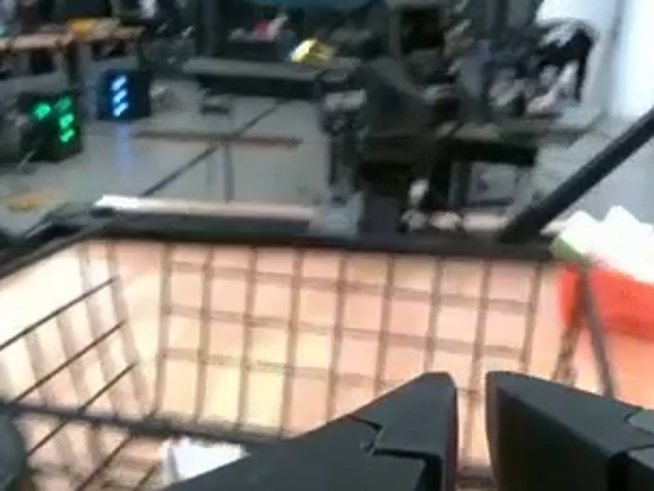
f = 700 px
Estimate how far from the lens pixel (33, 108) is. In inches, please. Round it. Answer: 190
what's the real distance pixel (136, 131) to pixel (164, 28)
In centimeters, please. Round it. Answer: 79
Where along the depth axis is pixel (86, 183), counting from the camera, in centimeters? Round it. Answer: 421
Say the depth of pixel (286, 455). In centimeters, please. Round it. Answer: 7
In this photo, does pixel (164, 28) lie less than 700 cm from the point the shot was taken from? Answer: Yep.
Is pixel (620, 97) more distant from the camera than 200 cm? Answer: Yep.
